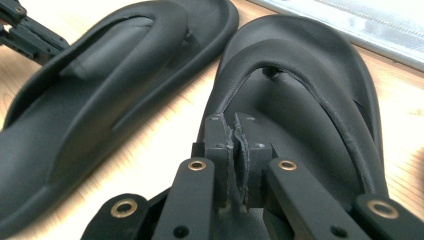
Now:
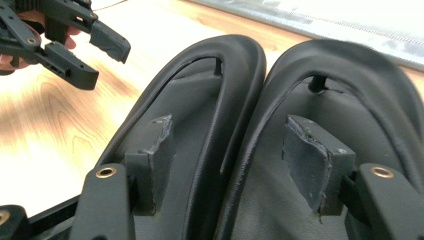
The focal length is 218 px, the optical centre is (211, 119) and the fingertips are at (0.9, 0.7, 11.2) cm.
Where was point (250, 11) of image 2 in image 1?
out of view
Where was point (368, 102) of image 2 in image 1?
[318, 96]
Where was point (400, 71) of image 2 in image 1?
[353, 54]
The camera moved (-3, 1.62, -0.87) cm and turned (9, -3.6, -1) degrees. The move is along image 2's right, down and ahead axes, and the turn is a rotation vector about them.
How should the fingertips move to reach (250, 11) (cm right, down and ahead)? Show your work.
Match in image 1: out of view, so can't triangulate
Depth ≈ 28.6 cm
Right of the camera = (x - centre x) * depth / focal length = (250 - 211) * 28.6 / 218 = 5.1 cm
Down from the camera = (y - centre y) * depth / focal length = (11 - 119) * 28.6 / 218 = -14.2 cm
Offset = (right, down, depth) - fingertips = (5.1, -14.2, 28.6) - (0.9, 0.7, 11.2) = (4.2, -14.9, 17.4) cm
If I closed now, would that point be between the fingertips? no
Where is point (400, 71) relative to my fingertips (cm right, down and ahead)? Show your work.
Match in image 1: (353, 54)
Lens distortion: small
With the camera's turn undone = (353, 54) rotated by (-9, 3.6, 1) degrees = (369, 91)
Shift in x = 369 - 400 = -31 px
Pixels from centre = 369 - 211 = 158 px
Depth = (focal length * move right - pixels from centre * move ahead) / shift = (218 * (-3) - 158 * (-0.87)) / (-31) = (-654 - (-137.46)) / (-31) = -516.54 / (-31) = 16.7 cm
Right of the camera = (x - centre x) * depth / focal length = (400 - 211) * 16.7 / 218 = 14.5 cm
Down from the camera = (y - centre y) * depth / focal length = (71 - 119) * 16.7 / 218 = -3.7 cm
Offset = (right, down, depth) - fingertips = (14.5, -3.7, 16.7) - (0.9, 0.7, 11.2) = (13.6, -4.4, 5.5) cm
If I closed now, would that point be between the fingertips? no
